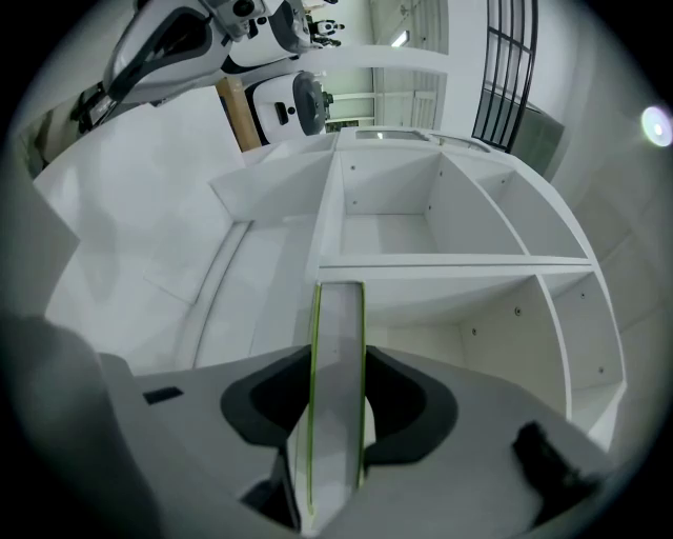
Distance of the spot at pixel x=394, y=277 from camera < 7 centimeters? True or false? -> False
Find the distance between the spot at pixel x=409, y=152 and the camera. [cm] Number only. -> 38.2
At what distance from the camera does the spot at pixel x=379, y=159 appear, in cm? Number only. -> 41.2
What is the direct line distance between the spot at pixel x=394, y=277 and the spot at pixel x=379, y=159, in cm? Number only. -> 42.2
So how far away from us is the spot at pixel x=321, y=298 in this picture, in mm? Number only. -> 111
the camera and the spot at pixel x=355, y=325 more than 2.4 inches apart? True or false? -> True
